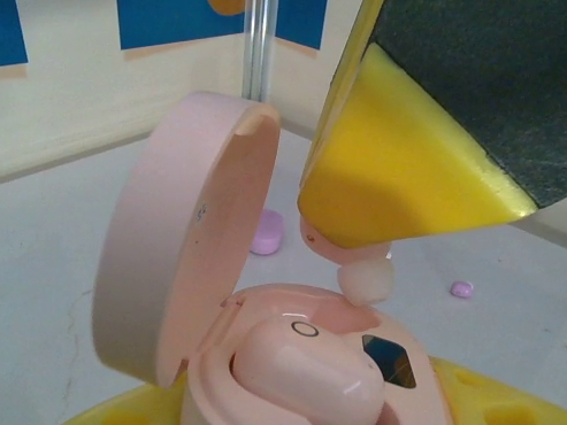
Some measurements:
If the pink charging case at (142, 315) stays put, which way does the seated pink earbud go to reach it, right or left?
Answer:
left
What camera-frame translation would place the seated pink earbud at (292, 363) exactly where the lid at (192, 198) is (left/right, up/down, forward/back)? Answer in centimetres. Roughly is fine.
Answer:
1 centimeter left, 2 centimeters up, 1 centimeter back
Which way, up or down in the image, would the lid have to slide to end up at the pink charging case at (142, 315)?
Answer:
down
